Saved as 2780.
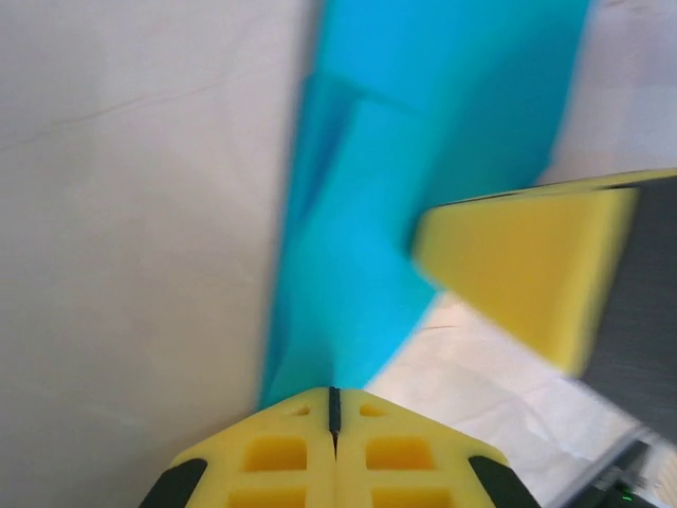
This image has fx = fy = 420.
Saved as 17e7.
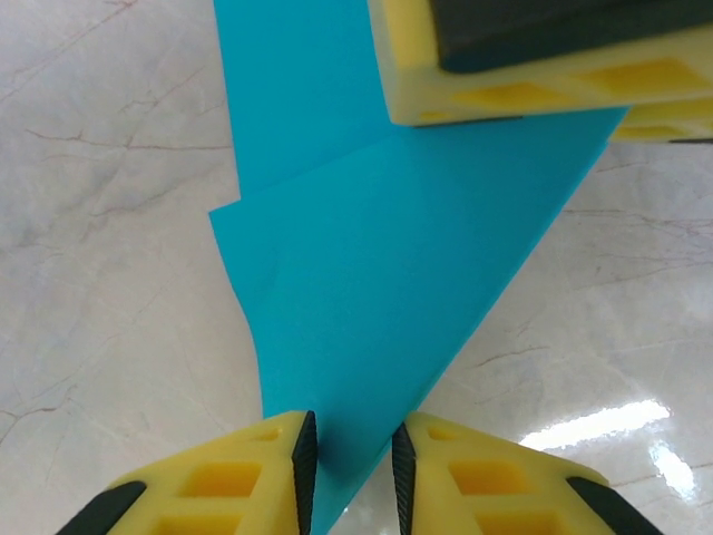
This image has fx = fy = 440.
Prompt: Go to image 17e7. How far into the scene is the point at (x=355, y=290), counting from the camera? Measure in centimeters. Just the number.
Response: 11

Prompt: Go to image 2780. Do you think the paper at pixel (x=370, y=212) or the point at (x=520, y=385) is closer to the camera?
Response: paper at pixel (x=370, y=212)

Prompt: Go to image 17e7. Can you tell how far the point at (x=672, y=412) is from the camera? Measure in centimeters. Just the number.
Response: 11

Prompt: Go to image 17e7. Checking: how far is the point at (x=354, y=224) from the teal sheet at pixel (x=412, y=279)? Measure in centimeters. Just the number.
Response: 2

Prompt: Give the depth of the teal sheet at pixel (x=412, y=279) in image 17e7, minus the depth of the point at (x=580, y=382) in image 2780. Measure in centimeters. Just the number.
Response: 3

